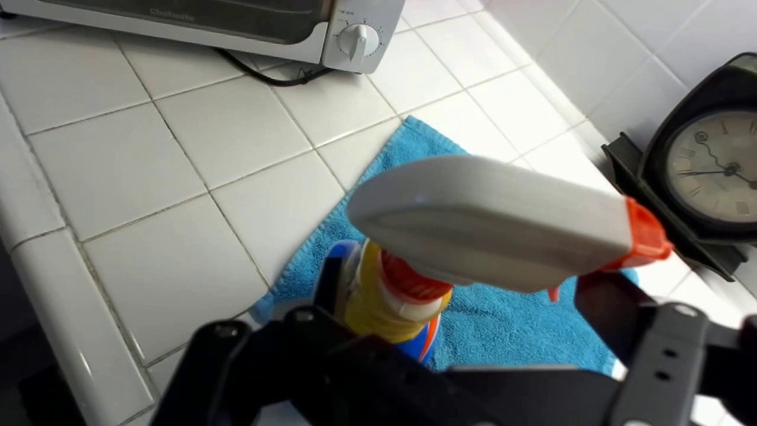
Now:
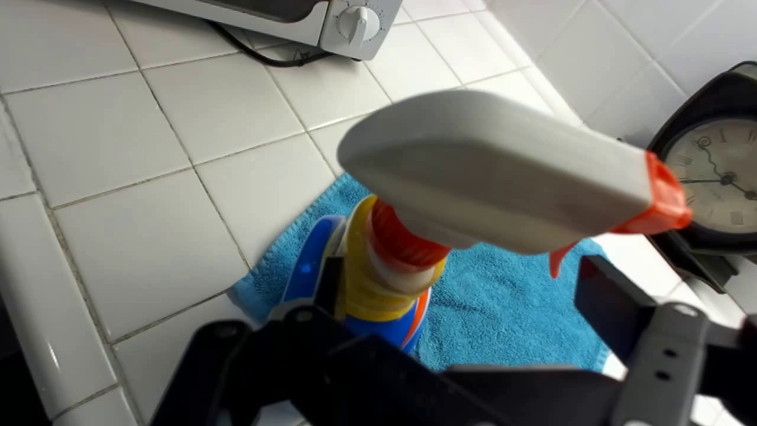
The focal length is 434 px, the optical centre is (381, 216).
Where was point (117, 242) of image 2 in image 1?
[144, 270]
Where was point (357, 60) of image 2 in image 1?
[359, 73]
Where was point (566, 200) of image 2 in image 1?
[553, 249]
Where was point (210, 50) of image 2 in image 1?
[217, 75]
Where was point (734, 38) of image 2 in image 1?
[731, 29]
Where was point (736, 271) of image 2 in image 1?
[744, 258]
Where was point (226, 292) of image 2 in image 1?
[248, 311]
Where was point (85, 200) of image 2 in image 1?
[111, 232]
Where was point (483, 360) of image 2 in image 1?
[497, 362]
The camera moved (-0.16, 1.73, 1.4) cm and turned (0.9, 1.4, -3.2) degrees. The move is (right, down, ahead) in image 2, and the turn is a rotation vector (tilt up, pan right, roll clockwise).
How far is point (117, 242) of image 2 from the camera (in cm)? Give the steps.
Match in image 1: (144, 270)
Lens distortion: small
With the camera's turn undone = (144, 270) rotated by (-0.9, -1.4, 3.2) degrees = (127, 264)
Parallax in y = 264 - 242 = 22 px
Pixels from centre = 264 - 216 = 48 px
Depth = (focal length * move down - pixels from centre * move ahead) / parallax = (434 * 1.73 - 48 * 1.4) / 22 = (750.82 - 67.2) / 22 = 683.62 / 22 = 31.1 cm
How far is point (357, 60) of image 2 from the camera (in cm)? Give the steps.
Match in image 1: (359, 73)
Lens distortion: small
With the camera's turn undone = (359, 73) rotated by (-0.9, -1.4, 3.2) degrees = (356, 79)
Parallax in y = 79 - 60 = 19 px
Pixels from centre = 79 - 216 = -137 px
Depth = (focal length * move down - pixels from centre * move ahead) / parallax = (434 * 1.73 - (-137) * 1.4) / 19 = (750.82 - (-191.8)) / 19 = 942.62 / 19 = 49.6 cm
